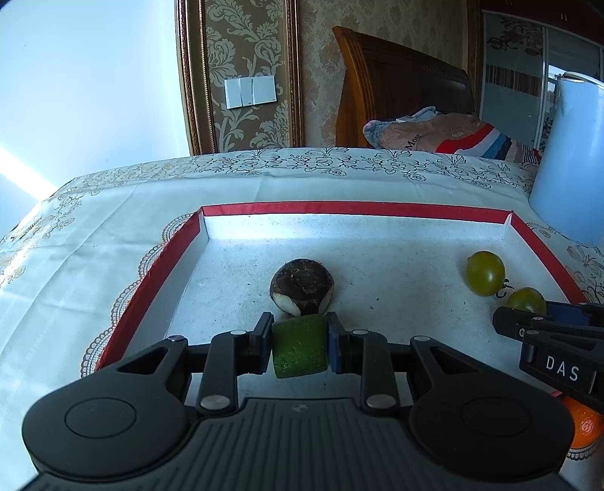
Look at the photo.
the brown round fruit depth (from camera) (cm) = 18
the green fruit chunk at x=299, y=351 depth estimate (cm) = 12
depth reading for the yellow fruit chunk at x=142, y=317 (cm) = not visible
